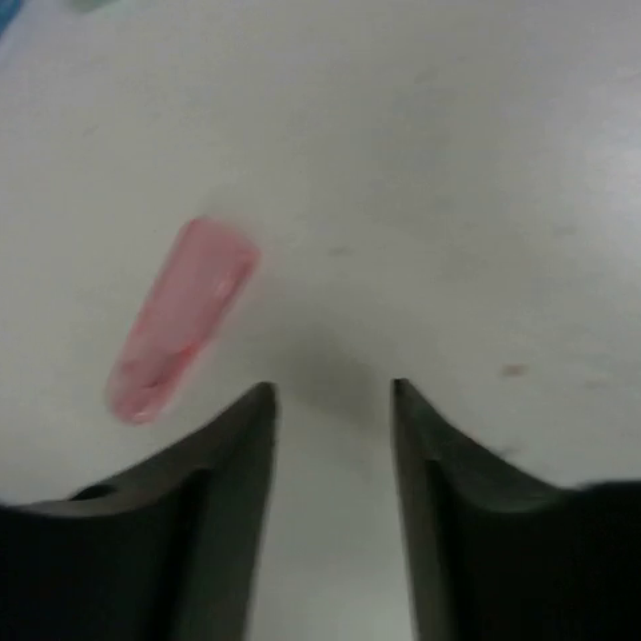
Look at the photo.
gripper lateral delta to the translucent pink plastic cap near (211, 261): 0.05 m to the left
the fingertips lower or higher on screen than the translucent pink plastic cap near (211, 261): lower
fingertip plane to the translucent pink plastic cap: 0.06 m
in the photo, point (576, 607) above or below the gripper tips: below
